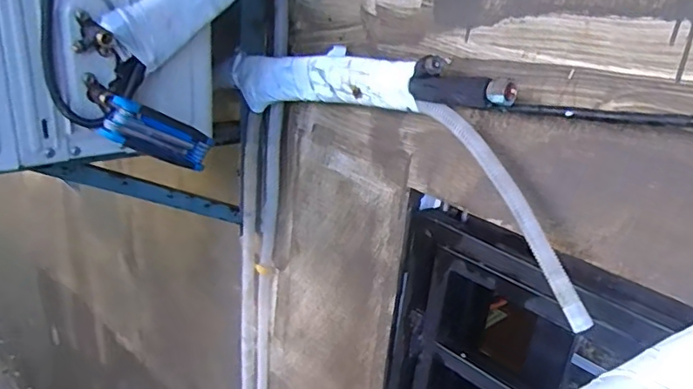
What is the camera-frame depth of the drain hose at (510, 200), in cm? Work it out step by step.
Edge pixels: (433, 102), (591, 328)
Real span across the view ≈ 26.7 cm
Span in pixels = √((591 − 433)² + (328 − 102)²) = 276 px
Focal length ≈ 560 px
Depth = focal length × real span ÷ span in pixels = 560 × 26.7 ÷ 276 = 54.2 cm
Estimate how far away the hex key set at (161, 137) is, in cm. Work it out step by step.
Edge pixels: (105, 115), (206, 155)
Real span across the view ≈ 10.6 cm
Span in pixels = √((206 − 105)² + (155 − 115)²) = 109 px
Depth = focal length × real span ÷ span in pixels = 560 × 10.6 ÷ 109 = 54.5 cm
